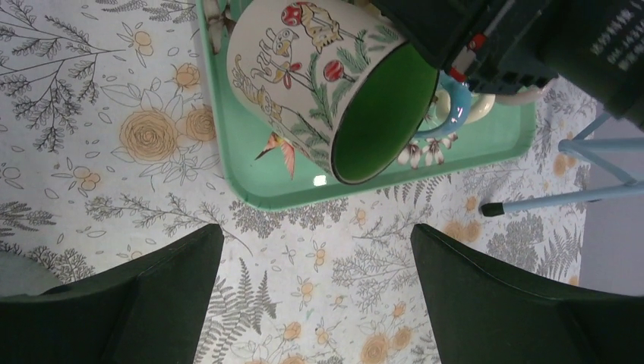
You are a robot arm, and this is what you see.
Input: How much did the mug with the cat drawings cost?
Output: Can't tell from the photo.
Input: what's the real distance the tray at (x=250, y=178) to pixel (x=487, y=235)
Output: 35.7 centimetres.
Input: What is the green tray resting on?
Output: A surface with a floral pattern.
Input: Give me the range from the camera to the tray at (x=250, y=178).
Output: 28.5 centimetres.
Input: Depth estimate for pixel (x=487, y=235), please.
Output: 46.5 centimetres.
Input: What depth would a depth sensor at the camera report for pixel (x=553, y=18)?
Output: 11.6 centimetres.
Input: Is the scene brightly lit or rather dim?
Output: The lighting is rather dim, with a small bright reflection on the tray.
